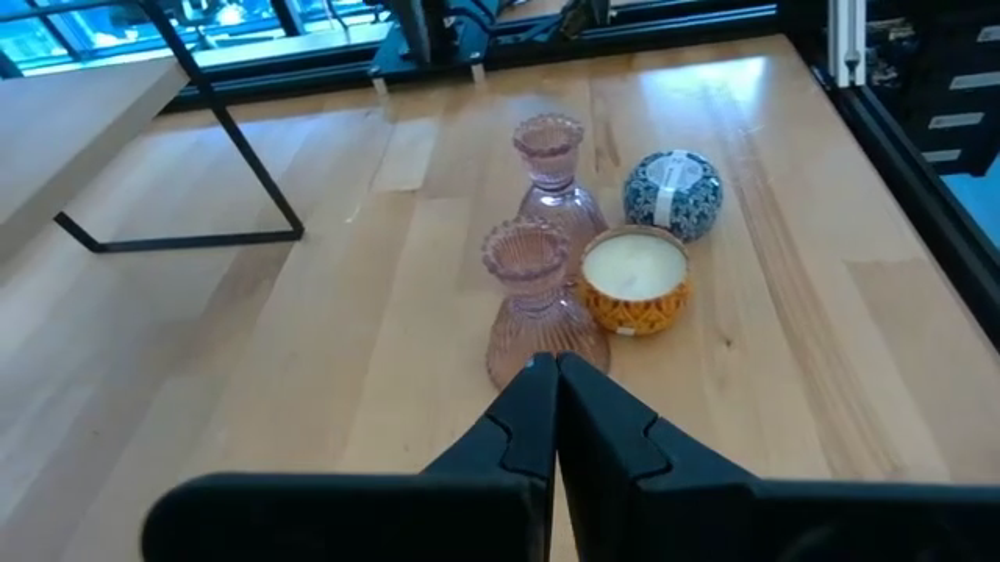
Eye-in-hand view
The separation between the fingertips and the orange patterned bowl at (636, 273) measures 17.9 centimeters.
